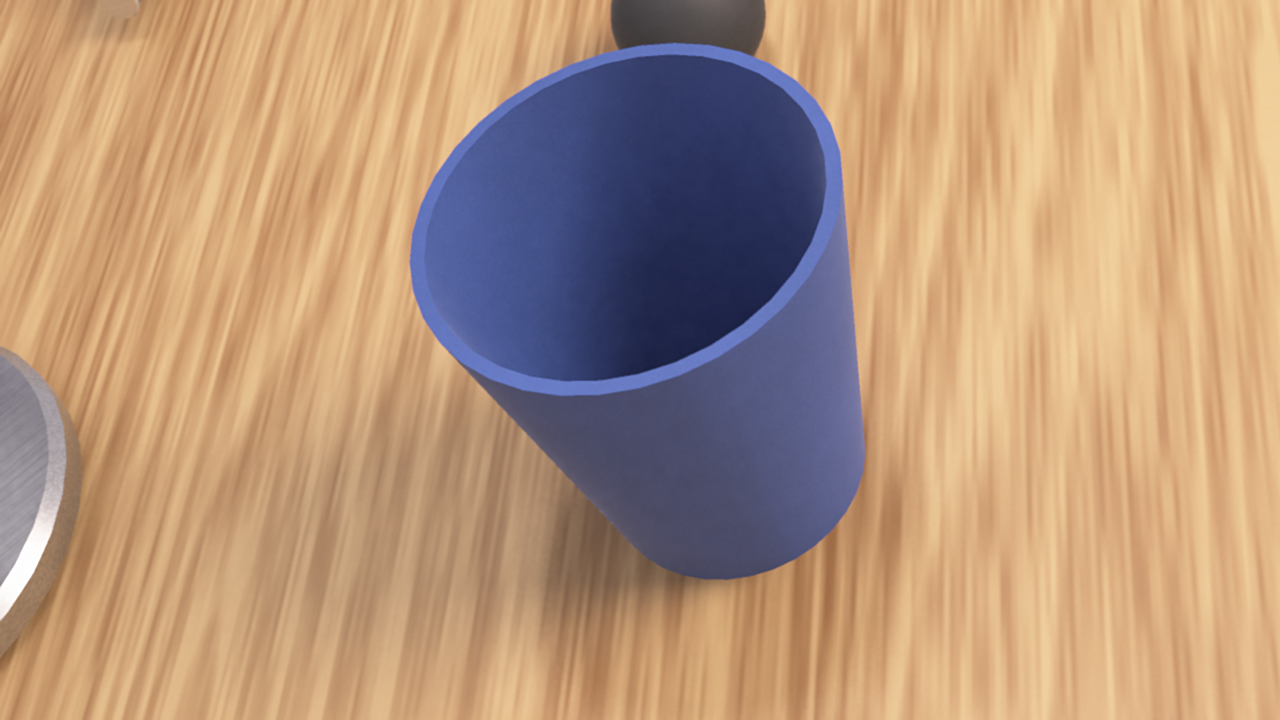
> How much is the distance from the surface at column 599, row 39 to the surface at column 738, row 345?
209mm
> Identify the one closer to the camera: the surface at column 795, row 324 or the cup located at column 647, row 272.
the surface at column 795, row 324
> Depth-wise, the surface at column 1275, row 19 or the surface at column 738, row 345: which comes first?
the surface at column 738, row 345
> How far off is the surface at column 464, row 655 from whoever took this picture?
415mm
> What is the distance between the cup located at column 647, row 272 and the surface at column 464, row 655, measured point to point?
93mm
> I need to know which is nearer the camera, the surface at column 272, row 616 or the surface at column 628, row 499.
the surface at column 628, row 499
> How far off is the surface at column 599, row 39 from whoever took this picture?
518mm
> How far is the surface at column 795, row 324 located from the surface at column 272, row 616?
163mm
